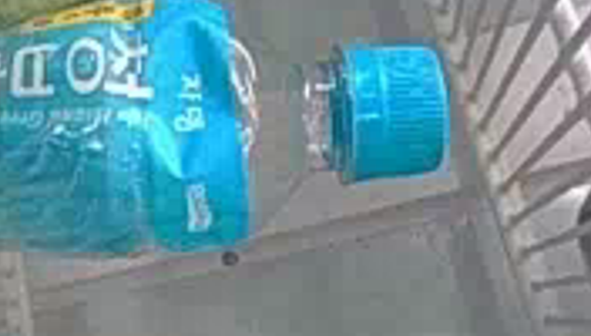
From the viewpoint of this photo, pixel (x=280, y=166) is 15.9 centimetres away.
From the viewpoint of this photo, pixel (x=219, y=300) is 44.0 centimetres away.
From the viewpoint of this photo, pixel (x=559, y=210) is 40.8 centimetres away.
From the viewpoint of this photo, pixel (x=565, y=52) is 24.7 centimetres away.
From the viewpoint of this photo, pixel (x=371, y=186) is 42.9 centimetres away.
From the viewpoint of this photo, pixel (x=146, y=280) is 44.2 centimetres away.
